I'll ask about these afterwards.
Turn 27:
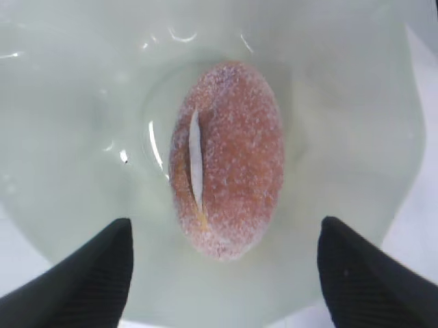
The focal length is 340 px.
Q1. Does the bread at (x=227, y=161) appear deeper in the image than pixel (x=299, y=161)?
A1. no

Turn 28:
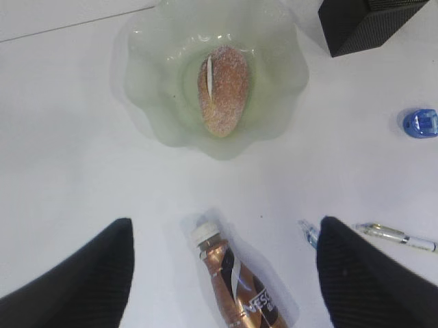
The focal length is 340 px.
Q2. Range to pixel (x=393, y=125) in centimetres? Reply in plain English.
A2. Somewhere near 44.7cm.

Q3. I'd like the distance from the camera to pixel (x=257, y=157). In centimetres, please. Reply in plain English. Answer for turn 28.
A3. It's roughly 43.8cm from the lens.

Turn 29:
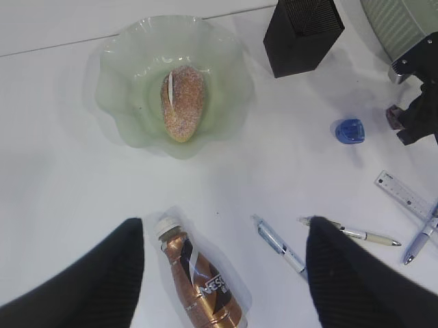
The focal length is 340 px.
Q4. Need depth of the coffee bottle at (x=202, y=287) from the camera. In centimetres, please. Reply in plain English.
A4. Roughly 39.3cm from the viewpoint.

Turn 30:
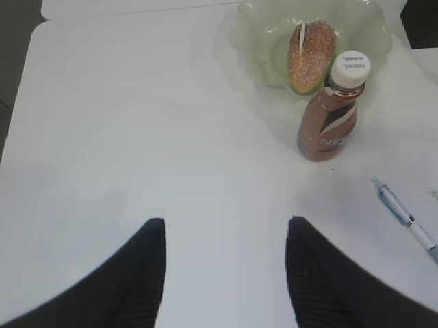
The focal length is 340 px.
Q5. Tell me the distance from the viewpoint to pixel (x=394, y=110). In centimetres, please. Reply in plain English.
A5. Estimated at 46.3cm.

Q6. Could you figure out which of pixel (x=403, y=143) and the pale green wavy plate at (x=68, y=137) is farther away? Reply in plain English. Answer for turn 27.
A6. Pixel (x=403, y=143), it's more distant.

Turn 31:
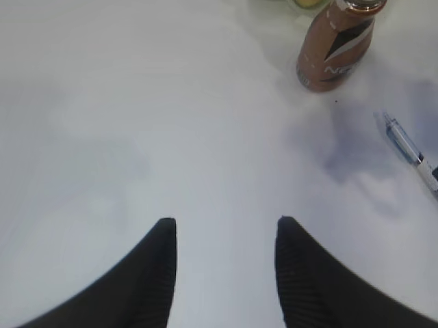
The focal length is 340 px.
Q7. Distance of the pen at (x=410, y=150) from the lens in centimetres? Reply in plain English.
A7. That's 35.2cm.

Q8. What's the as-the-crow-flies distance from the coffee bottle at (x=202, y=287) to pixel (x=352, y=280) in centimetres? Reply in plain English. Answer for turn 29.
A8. Approximately 33.8cm.

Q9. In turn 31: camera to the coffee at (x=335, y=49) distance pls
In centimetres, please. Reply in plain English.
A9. Depth: 29.1cm.

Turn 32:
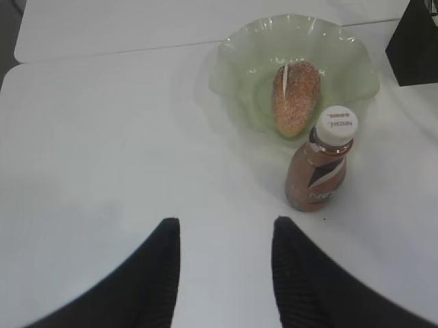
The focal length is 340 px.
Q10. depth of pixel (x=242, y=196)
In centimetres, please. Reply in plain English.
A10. About 42.5cm from the camera.

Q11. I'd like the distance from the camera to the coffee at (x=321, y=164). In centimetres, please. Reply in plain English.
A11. That's 31.3cm.

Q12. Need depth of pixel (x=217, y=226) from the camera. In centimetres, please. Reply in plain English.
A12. Close to 40.9cm.

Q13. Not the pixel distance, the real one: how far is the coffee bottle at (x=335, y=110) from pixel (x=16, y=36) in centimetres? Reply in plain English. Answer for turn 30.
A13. roughly 113.7cm

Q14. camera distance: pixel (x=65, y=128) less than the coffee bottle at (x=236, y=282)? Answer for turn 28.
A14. no

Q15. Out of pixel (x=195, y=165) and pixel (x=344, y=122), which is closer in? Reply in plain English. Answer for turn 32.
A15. Pixel (x=344, y=122) is in front.

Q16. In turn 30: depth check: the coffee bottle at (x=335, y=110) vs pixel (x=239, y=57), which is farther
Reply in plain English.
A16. Probably pixel (x=239, y=57).

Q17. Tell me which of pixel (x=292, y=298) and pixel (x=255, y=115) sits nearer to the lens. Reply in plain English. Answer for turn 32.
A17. Pixel (x=292, y=298), I think.

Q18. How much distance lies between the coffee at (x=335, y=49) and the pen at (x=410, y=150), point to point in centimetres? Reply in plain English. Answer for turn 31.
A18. Roughly 14.5cm in a straight line.

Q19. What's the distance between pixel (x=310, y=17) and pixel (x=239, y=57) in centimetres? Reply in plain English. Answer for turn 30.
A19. About 13.0cm, straight-line.

